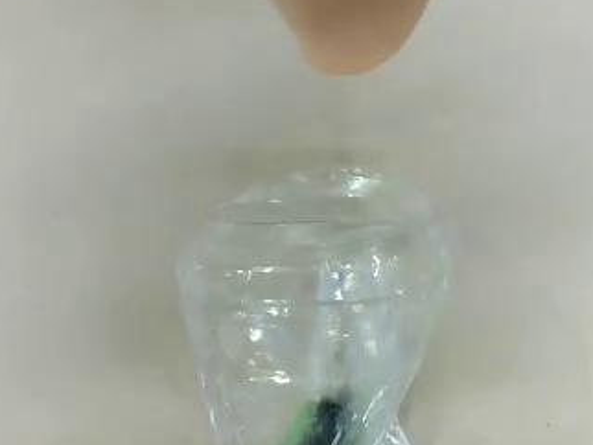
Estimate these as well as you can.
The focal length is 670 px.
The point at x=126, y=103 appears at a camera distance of 0.17 meters.
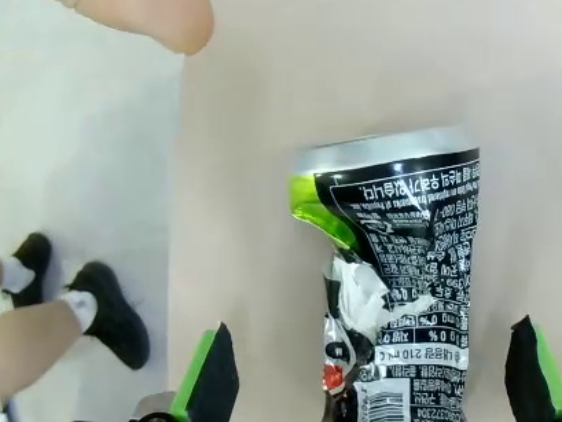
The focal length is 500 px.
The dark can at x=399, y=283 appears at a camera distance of 0.12 meters.
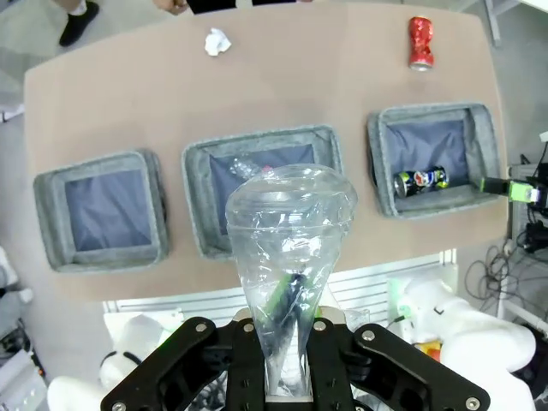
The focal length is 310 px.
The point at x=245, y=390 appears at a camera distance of 0.08 meters.
